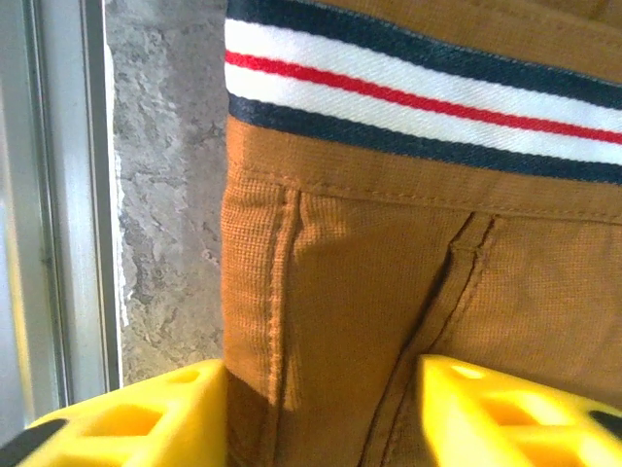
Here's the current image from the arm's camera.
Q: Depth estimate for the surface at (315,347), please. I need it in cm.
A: 7.7cm.
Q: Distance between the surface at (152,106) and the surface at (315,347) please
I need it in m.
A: 0.062m.
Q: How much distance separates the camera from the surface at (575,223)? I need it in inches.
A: 3.3in.
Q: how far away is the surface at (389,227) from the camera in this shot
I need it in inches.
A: 2.9in.
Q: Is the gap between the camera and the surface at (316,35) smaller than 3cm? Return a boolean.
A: False
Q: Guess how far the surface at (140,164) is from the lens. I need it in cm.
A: 8.4cm.
